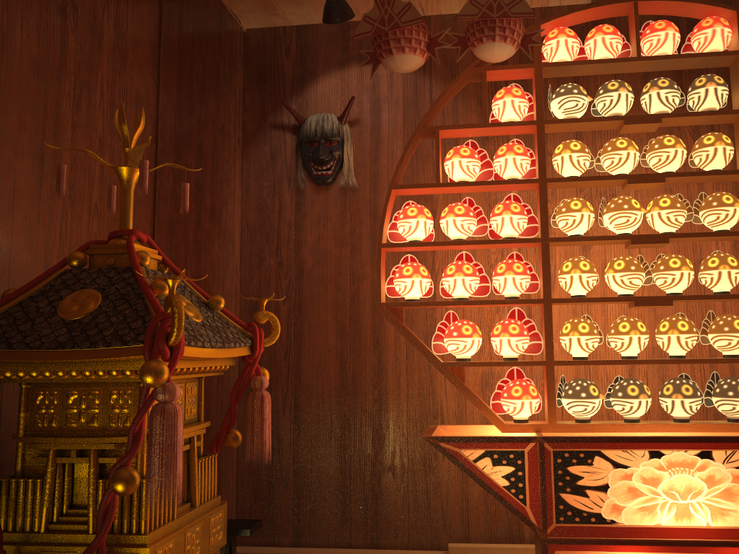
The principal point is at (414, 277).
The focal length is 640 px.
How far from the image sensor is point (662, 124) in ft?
7.77

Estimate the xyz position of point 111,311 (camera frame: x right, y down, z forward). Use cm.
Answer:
(-63, 7, 133)

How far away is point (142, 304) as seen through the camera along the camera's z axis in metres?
1.34

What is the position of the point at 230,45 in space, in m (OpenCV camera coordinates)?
(-0.87, -1.10, 3.03)

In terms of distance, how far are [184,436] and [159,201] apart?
114cm

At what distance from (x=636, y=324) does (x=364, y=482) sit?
142 centimetres

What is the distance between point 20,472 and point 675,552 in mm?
1844

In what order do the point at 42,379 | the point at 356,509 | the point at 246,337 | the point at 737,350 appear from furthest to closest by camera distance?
the point at 356,509, the point at 737,350, the point at 246,337, the point at 42,379

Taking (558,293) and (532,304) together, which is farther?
(558,293)

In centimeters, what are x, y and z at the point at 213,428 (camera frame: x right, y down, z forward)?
(-86, 65, 273)

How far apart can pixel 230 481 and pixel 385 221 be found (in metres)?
1.43

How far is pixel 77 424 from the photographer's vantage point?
4.45 ft

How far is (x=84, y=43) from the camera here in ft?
6.25

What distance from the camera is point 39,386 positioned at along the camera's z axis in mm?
1377

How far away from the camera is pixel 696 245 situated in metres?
2.84

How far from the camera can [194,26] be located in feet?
8.69

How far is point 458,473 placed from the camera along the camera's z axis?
285 centimetres

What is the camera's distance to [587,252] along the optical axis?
2897 millimetres

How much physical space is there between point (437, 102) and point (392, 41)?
0.33 meters

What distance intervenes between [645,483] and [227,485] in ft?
5.87

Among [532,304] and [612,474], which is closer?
[612,474]

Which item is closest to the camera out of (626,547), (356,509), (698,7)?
(626,547)

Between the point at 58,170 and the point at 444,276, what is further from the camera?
the point at 444,276
